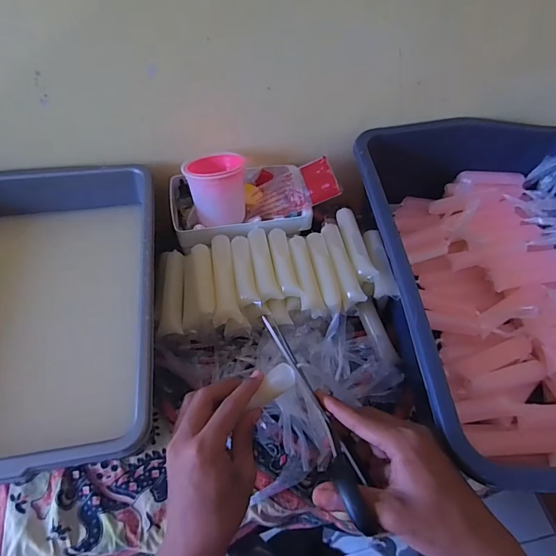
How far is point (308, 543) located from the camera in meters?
0.566

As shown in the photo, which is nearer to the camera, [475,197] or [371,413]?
[371,413]

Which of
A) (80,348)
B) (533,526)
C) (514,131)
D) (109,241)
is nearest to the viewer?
(80,348)

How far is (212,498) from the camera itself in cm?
31.2

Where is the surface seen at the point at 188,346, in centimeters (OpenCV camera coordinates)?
(-11.9, 9.1, 52.3)

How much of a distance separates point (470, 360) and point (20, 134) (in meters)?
0.648

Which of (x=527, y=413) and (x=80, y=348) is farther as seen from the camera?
(x=80, y=348)

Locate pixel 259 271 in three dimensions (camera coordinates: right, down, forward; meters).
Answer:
(-0.024, -0.008, 0.507)

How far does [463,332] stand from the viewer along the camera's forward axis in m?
0.519

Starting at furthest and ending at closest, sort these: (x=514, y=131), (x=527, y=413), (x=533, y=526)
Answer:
(x=533, y=526) → (x=514, y=131) → (x=527, y=413)

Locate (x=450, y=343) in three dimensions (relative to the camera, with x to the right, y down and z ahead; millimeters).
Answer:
(230, 88, 523)

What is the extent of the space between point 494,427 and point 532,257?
10.04 inches

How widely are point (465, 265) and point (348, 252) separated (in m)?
0.193

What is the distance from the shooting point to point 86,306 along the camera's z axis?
0.531 m

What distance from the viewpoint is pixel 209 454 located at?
1.044ft

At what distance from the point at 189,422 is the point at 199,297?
16.8 centimetres

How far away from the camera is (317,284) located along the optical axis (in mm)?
500

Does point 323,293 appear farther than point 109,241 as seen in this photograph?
No

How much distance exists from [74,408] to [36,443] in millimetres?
51

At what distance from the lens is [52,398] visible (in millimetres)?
473

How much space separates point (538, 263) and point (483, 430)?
25.4 centimetres

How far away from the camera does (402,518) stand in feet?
0.958

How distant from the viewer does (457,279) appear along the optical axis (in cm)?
57.4
